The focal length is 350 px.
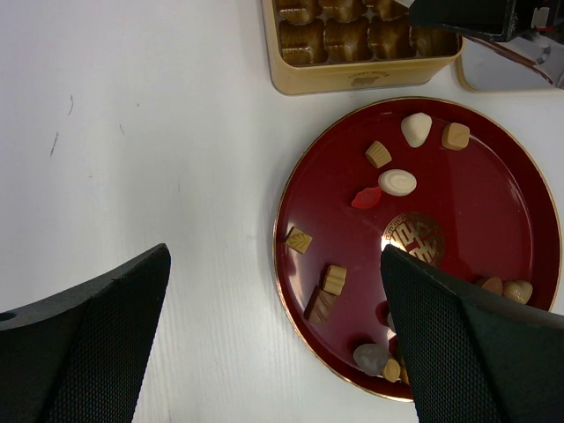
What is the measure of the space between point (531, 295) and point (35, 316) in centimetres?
43.8

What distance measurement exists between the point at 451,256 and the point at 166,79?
13.67 inches

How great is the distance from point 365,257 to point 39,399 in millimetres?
316

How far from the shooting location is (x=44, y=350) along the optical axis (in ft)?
0.228

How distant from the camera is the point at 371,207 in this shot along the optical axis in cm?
35.8

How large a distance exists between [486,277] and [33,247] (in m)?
0.455

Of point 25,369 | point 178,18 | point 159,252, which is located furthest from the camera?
point 178,18

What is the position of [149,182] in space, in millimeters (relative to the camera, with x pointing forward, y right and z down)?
(339, -131, -30)

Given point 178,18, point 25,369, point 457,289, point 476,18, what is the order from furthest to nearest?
point 178,18 → point 476,18 → point 457,289 → point 25,369

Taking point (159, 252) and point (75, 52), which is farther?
point (75, 52)

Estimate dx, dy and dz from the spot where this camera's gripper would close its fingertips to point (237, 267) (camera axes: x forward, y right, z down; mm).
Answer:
(194, -42, 35)

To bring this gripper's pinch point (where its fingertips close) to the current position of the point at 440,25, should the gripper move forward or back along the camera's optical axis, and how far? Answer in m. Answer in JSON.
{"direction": "forward", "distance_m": 0.066}

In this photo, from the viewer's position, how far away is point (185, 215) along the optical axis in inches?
13.42

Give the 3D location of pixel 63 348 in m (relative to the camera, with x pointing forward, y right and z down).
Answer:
(0.076, -0.049, 0.030)

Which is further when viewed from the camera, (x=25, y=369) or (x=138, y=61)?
(x=138, y=61)

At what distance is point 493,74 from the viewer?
387mm

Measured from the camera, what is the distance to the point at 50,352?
7.1 centimetres

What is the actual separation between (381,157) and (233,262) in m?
0.181

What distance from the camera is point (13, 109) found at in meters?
0.329

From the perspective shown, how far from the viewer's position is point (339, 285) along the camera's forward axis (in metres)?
0.329

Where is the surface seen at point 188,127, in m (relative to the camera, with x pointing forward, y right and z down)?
(0.346, -0.095, -0.086)

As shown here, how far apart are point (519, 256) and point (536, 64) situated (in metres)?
0.252

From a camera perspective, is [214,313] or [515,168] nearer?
[214,313]

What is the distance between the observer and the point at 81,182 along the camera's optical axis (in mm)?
332

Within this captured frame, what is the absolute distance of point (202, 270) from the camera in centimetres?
33.9

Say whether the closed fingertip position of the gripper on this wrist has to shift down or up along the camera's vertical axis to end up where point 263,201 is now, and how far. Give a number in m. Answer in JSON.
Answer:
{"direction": "up", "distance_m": 0.030}

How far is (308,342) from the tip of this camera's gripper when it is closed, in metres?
0.204
